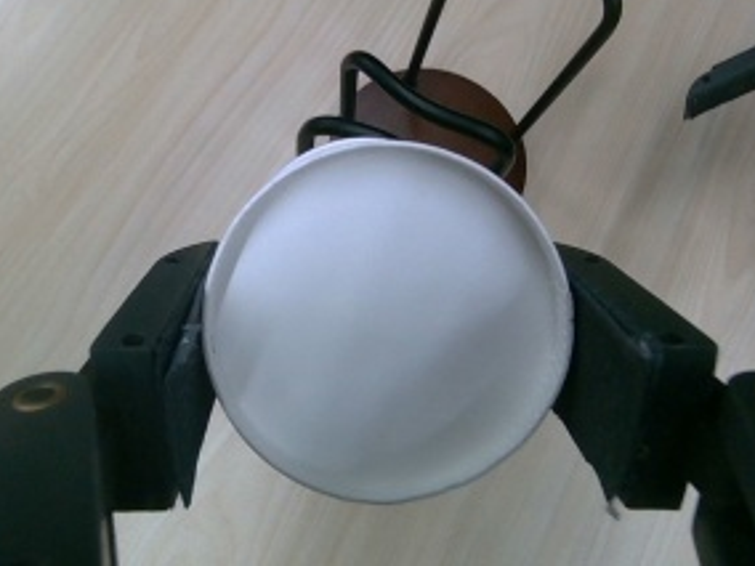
grip width for the white cup near 389,301: 53 mm
the white cup near 389,301 distance to camera: 85 mm
